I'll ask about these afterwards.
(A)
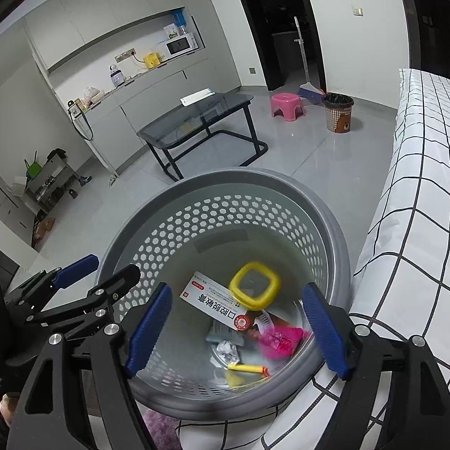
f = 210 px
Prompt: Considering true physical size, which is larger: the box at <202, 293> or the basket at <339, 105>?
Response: the basket

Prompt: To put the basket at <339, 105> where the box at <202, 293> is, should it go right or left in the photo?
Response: left

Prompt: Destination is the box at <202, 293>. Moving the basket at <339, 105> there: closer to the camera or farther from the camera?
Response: closer

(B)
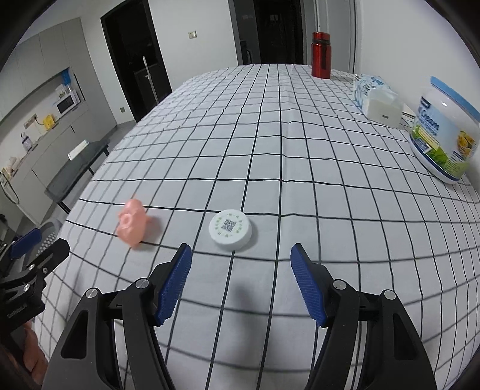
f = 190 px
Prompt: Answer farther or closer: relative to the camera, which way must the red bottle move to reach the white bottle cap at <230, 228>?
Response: closer

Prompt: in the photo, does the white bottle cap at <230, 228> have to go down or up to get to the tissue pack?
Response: up

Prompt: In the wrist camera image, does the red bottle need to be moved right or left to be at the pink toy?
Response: left

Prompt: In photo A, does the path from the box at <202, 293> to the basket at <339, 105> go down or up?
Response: up

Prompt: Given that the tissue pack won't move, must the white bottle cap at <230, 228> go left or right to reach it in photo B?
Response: right

